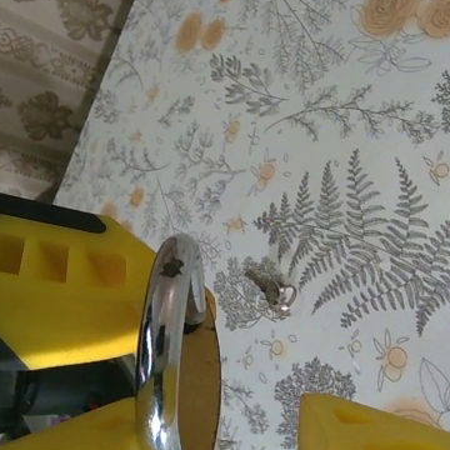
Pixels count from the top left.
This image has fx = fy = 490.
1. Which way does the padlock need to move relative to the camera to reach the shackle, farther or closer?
closer
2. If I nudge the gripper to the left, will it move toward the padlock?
no
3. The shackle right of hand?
no
